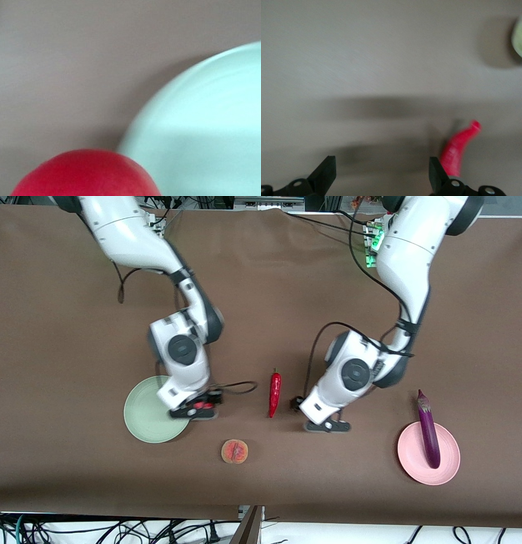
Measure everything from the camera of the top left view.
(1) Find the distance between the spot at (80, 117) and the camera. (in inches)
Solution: I'd estimate 9.0 inches.
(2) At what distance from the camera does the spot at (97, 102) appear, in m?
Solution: 0.230 metres or so.
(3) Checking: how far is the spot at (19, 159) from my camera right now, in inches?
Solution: Depth: 8.8 inches.
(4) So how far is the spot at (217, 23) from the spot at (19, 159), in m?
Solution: Around 0.175 metres, point to point.
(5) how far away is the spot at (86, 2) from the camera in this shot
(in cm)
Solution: Around 23.1 centimetres.
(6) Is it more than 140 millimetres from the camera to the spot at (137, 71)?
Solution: Yes
